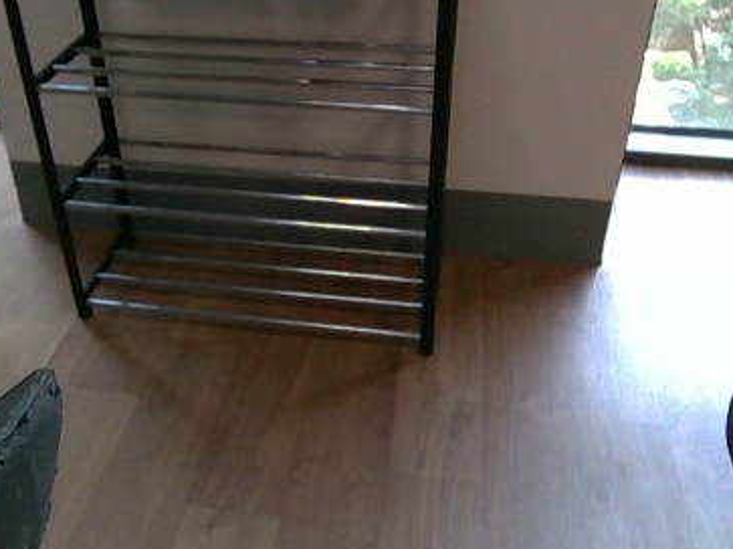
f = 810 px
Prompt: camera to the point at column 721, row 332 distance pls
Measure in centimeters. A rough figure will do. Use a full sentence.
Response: From the viewpoint of this photo, the point at column 721, row 332 is 110cm away.

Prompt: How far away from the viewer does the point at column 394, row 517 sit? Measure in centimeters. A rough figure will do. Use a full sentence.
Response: Seen from the camera, the point at column 394, row 517 lies at a depth of 86cm.

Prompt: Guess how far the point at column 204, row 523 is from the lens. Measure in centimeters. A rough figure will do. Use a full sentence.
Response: The distance from the camera to the point at column 204, row 523 is 85cm.

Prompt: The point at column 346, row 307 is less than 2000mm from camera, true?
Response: Yep

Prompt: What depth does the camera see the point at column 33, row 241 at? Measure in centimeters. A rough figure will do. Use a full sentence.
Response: From the viewpoint of this photo, the point at column 33, row 241 is 126cm away.

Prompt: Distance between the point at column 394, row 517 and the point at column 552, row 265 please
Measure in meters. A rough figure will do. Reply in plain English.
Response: Straight-line distance, the point at column 394, row 517 to the point at column 552, row 265: 0.52m.

